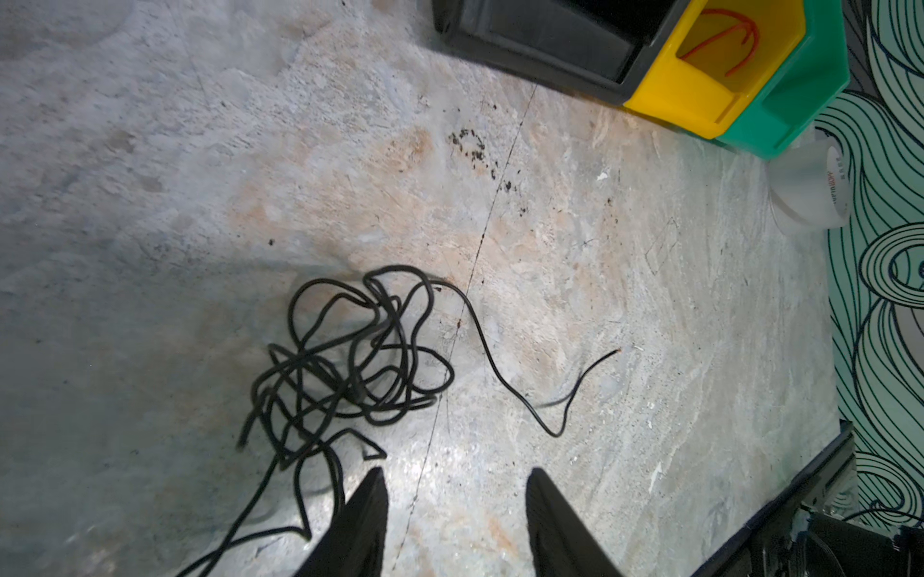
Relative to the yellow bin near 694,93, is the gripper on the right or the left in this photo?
Left

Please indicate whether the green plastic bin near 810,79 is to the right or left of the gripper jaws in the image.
Right

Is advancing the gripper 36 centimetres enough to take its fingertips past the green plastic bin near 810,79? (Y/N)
Y

